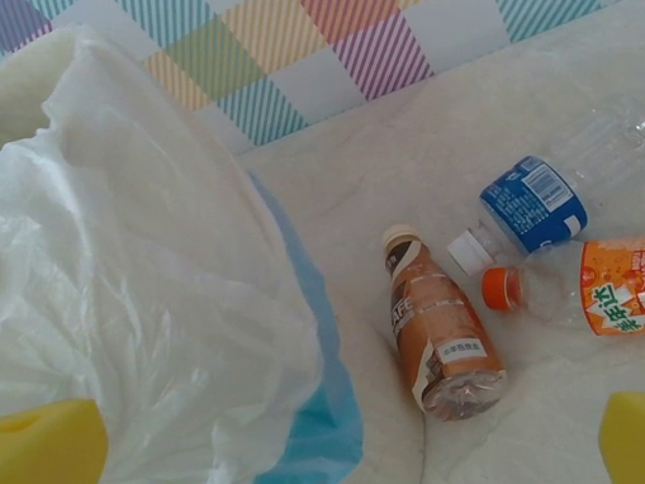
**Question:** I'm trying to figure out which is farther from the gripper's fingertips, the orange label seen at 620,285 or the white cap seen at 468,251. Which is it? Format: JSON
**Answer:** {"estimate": "white cap"}

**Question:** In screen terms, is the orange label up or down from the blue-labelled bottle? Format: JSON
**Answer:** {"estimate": "down"}

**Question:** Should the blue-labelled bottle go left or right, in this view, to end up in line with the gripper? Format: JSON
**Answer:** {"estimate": "left"}

